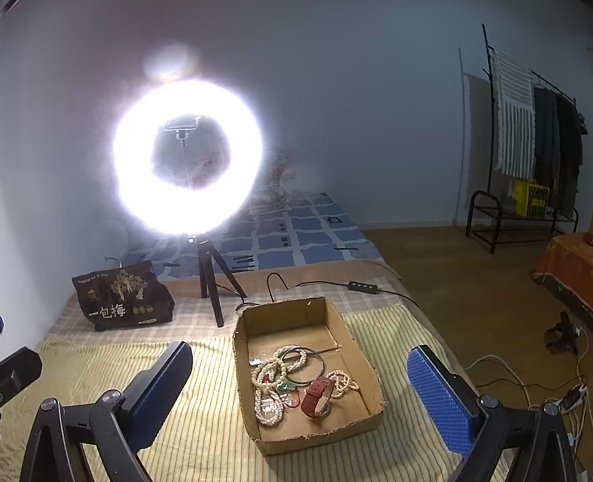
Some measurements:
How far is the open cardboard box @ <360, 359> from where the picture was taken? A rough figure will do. 34 centimeters
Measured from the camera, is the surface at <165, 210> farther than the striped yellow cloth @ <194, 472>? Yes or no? yes
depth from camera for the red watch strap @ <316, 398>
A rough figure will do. 27 centimeters
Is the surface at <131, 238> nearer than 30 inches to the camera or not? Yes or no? no
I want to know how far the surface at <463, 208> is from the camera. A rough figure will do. 187 centimeters
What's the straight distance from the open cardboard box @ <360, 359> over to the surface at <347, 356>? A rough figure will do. 5 centimeters
